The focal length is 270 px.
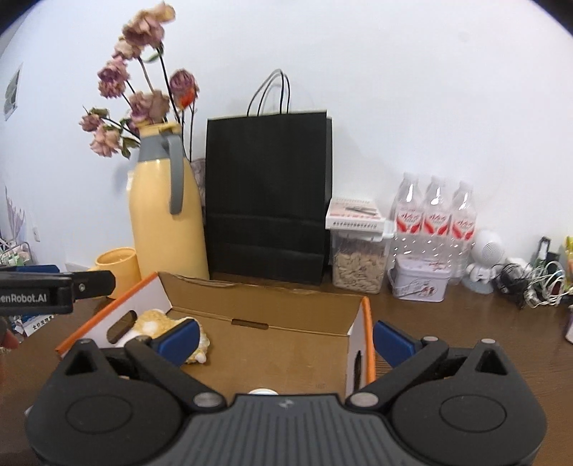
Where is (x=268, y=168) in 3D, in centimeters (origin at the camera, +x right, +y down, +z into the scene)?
(-3.6, -17.0, 48.3)

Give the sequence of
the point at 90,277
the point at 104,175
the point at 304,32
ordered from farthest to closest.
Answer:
the point at 104,175 > the point at 304,32 > the point at 90,277

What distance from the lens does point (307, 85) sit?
1.625ft

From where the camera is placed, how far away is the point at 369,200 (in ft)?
1.837

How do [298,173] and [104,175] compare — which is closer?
[298,173]

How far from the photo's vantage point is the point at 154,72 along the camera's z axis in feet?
1.823

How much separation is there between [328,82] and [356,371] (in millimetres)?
549

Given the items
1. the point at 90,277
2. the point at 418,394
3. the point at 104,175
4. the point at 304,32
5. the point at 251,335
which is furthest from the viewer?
the point at 104,175

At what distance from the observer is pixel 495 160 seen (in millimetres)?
434

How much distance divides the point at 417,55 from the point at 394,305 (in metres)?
0.535

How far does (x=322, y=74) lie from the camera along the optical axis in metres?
0.477

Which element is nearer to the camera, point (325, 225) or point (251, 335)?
point (251, 335)

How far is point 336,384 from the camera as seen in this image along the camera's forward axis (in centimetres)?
28.9

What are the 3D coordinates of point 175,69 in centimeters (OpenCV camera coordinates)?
(-30.3, -51.3, 54.0)

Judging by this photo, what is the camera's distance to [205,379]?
11.51 inches

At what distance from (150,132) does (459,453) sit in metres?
0.507

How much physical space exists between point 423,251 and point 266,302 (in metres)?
0.350

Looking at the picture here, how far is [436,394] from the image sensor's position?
2.08 inches

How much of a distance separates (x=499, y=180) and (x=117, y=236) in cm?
115.5

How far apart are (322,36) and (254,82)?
19.5 centimetres

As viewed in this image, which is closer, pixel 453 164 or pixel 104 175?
pixel 453 164

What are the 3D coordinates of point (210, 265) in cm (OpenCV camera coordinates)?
(-17.4, 1.6, 58.9)

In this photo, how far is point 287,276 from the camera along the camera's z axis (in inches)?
21.24
